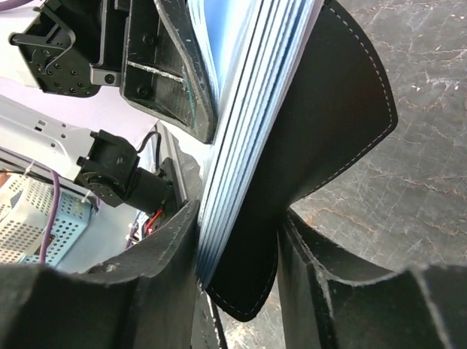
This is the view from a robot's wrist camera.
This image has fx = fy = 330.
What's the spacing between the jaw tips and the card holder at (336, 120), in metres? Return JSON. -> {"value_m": 0.060}
